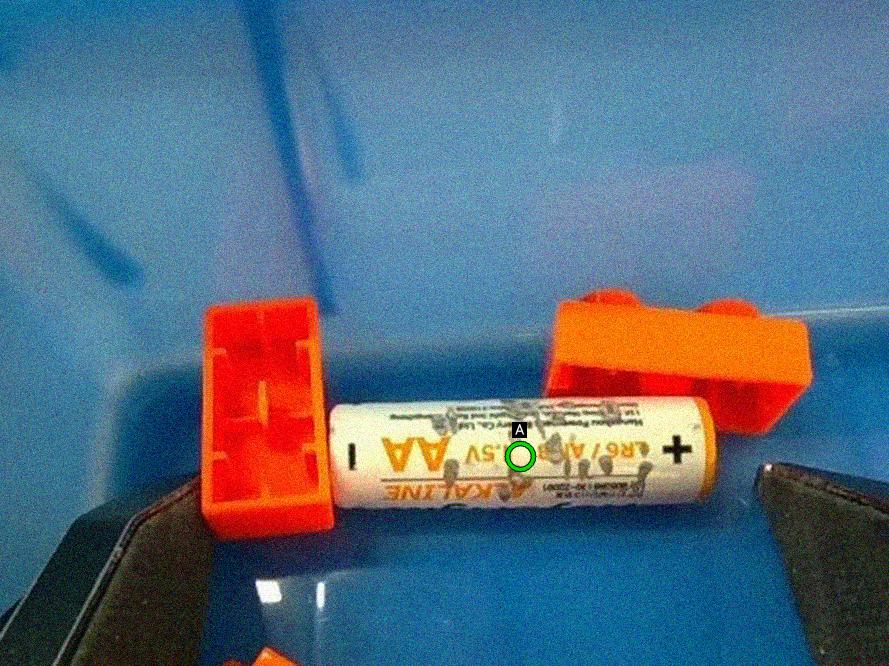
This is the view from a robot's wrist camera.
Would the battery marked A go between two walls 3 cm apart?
Yes.
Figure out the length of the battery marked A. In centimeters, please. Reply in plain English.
Roughly 5.2 cm at its longest.
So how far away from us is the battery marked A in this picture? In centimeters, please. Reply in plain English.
Depth: 10.5 cm.
